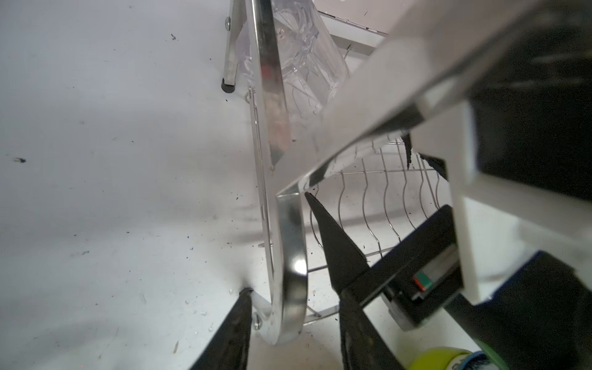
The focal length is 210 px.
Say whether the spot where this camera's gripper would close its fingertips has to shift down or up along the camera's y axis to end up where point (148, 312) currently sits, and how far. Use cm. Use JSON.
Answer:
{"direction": "down", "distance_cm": 5.4}

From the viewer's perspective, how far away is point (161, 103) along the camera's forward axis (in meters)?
0.22

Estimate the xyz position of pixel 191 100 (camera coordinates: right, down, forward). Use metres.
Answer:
(-0.119, -0.085, 0.238)

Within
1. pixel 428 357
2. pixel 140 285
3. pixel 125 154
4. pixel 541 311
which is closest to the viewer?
pixel 541 311

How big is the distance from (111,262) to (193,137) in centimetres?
12.8

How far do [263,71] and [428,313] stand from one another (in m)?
0.12

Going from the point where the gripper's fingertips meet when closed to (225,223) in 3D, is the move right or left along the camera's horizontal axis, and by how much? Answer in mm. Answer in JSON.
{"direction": "left", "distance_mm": 72}

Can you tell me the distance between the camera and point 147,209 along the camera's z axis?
0.640 ft

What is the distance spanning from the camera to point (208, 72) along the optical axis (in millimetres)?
256

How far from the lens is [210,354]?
0.06m

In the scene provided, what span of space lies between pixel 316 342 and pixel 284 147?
219 mm

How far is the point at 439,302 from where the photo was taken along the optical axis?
88 mm

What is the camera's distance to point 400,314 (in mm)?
94

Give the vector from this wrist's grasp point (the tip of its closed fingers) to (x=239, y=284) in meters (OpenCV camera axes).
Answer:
(-0.055, 0.047, 0.115)

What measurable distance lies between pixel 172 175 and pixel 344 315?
7.87 inches

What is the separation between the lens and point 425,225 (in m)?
0.10

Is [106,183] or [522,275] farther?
[106,183]

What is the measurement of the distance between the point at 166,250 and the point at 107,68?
184mm

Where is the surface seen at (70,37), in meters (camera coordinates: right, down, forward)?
(-0.224, -0.133, 0.206)

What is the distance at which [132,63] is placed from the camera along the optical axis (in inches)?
8.78

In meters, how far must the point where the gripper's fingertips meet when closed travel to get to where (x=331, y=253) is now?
0.03

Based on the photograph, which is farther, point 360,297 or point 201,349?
point 201,349

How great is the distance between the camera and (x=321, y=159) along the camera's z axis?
6.4cm

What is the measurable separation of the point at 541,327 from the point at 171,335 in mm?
235

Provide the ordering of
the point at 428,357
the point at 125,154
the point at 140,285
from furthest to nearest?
the point at 428,357 > the point at 125,154 > the point at 140,285

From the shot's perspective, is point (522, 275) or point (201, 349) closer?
point (522, 275)

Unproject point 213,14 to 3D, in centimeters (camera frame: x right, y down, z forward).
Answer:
(-11.0, -20.9, 28.1)
